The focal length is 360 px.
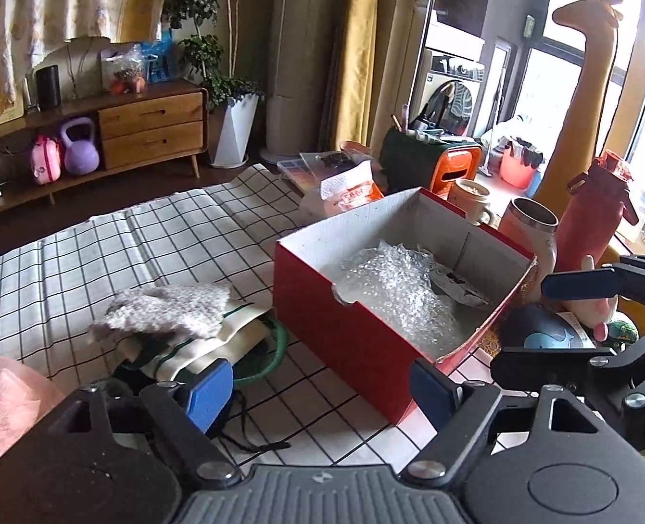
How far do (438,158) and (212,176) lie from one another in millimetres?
1351

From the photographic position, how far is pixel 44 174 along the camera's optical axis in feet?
3.830

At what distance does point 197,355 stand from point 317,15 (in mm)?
1685

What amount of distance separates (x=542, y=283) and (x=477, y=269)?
0.301 metres

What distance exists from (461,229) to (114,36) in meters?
1.635

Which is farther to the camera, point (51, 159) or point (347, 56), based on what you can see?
point (347, 56)

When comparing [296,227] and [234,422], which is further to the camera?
[296,227]

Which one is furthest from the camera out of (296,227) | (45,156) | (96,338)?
(45,156)

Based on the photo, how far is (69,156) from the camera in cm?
122.4

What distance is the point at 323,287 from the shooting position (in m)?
0.330

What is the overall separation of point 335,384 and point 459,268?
0.272m

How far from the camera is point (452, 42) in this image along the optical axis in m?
1.680

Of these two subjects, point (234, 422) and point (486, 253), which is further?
point (486, 253)

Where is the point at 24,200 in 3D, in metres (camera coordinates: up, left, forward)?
(0.290, 1.309, 1.166)

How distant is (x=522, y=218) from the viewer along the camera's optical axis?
452mm

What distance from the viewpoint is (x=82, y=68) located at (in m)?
1.257

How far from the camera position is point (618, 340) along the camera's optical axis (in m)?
0.427

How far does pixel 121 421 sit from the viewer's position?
0.070 metres

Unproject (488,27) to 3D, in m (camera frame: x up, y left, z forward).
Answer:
(1.554, -1.081, 1.805)

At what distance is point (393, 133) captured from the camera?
648mm

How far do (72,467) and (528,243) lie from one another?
1.730 feet

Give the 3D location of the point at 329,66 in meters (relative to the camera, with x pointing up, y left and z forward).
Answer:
(0.963, -0.033, 1.588)

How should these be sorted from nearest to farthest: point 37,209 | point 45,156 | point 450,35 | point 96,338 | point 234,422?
1. point 96,338
2. point 234,422
3. point 45,156
4. point 37,209
5. point 450,35
